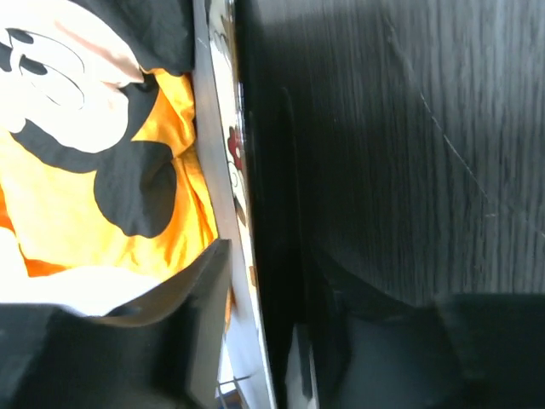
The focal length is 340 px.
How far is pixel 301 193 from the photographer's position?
0.626 ft

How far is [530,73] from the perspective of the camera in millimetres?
72

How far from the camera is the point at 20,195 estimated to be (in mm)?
458

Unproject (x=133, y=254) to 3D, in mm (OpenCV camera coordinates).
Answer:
(-207, 71, 493)

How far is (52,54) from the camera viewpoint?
35.5 centimetres

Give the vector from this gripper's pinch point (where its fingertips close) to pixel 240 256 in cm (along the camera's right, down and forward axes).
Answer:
(-3.3, 3.7, 22.4)

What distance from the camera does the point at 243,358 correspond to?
534 millimetres

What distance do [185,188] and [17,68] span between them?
0.751 feet

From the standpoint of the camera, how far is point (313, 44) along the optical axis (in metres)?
0.143

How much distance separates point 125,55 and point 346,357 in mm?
395

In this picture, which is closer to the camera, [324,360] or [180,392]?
[180,392]

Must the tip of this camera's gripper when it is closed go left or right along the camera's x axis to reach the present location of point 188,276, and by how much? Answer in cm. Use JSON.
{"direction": "left", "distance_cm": 2.2}

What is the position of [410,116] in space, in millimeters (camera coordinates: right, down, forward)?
(43, -28, 105)

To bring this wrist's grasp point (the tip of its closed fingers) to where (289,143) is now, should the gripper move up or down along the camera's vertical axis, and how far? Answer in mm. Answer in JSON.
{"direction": "up", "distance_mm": 52}

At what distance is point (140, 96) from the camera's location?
38.0 centimetres

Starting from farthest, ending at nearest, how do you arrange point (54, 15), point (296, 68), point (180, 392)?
point (54, 15) > point (296, 68) > point (180, 392)

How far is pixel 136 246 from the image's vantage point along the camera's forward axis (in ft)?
1.574

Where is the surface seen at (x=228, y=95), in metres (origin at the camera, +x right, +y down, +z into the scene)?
(-0.031, -0.077, 0.232)

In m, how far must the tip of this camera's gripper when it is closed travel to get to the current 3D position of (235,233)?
0.223

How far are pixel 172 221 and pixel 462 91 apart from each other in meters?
0.435

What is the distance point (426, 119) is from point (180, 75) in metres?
0.318

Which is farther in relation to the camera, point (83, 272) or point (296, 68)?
point (83, 272)

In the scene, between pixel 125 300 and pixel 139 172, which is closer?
pixel 139 172

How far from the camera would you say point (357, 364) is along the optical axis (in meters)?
0.061

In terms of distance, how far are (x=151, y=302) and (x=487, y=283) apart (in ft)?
0.299

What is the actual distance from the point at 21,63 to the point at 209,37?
0.246 m

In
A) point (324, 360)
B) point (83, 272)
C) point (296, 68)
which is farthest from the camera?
point (83, 272)
